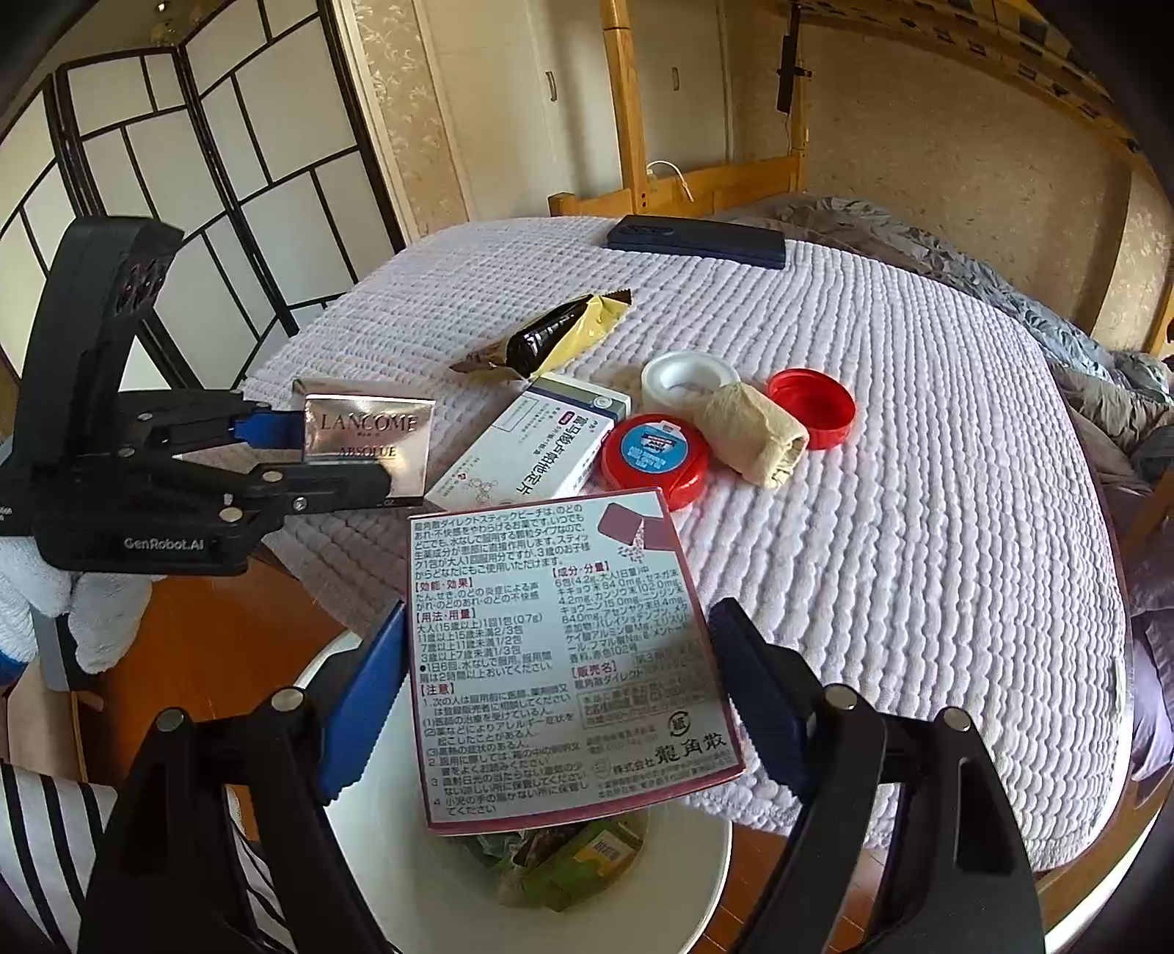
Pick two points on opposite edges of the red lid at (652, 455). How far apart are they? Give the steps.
Actual size ≈ 4.6 cm
Edge pixels: (607, 437), (703, 476)
Size in the image = √((703 − 607)² + (476 − 437)²) = 104 px
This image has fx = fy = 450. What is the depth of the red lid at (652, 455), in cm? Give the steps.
Depth = focal length × actual size / size in the image = 450 × 4.6 / 104 = 19.9 cm
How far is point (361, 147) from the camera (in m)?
0.981
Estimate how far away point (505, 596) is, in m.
0.113
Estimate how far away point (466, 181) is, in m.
1.261
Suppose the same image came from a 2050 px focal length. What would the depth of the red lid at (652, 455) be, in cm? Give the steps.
Depth = focal length × actual size / size in the image = 2050 × 4.6 / 104 = 90.7 cm
